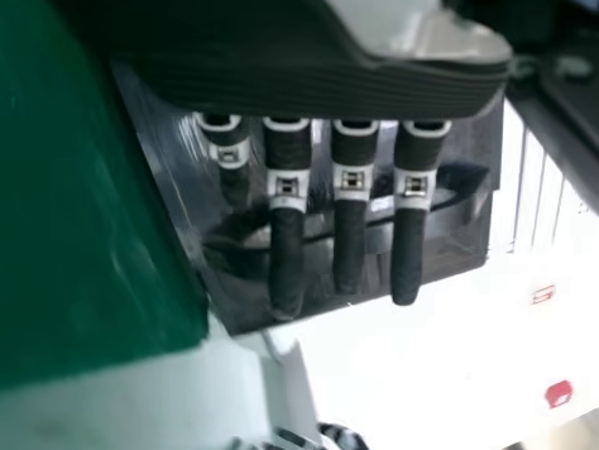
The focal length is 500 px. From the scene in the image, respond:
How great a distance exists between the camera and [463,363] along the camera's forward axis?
1277 millimetres

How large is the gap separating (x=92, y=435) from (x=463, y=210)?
0.267 m

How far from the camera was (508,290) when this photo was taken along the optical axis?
1.141 meters

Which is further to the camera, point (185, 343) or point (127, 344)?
point (185, 343)

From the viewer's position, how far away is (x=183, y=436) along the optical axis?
27.1cm

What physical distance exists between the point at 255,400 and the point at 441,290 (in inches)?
25.99

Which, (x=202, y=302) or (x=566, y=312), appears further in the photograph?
(x=566, y=312)

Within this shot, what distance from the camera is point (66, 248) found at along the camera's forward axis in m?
0.191

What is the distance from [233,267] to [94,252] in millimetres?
124

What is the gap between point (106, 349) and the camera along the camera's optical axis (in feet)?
0.673

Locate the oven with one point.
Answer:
[465,235]

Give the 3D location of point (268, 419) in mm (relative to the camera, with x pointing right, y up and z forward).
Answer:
(-40, -244, 595)

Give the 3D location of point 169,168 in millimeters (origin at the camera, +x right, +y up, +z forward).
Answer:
(-81, 35, 305)

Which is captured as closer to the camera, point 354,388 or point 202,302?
point 202,302

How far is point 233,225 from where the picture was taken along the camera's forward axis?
340mm

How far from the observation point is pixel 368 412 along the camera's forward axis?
51.89 inches

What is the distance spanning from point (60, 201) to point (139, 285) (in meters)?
0.089

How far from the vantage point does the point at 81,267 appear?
201 mm
